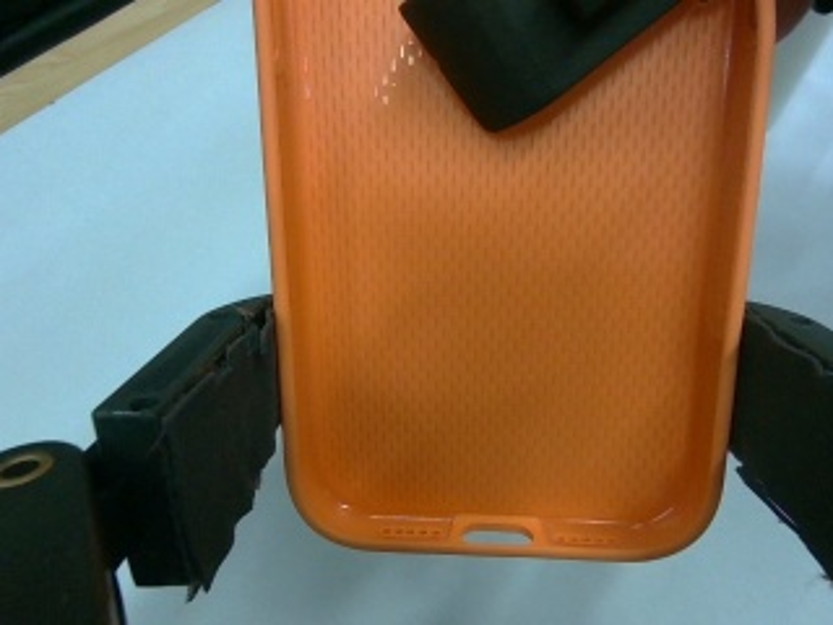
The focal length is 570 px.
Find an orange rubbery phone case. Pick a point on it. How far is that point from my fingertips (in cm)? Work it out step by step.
Where the fingertips would meet: pixel (496, 351), depth ≈ 11.4 cm
Orange rubbery phone case: pixel (511, 266), depth ≈ 9.3 cm
Forward = object depth - fingertip depth = 9.3 - 11.4 = -2.1 cm
Right of the fingertips ≈ 0.1 cm
Down from the fingertips ≈ -1.5 cm
Total distance = √(forward² + right² + down²) = √((-2.1)² + 0.1² + (-1.5)²) = 2.6 cm
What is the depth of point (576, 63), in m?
0.082
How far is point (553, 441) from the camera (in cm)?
9.6
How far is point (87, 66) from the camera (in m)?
0.395
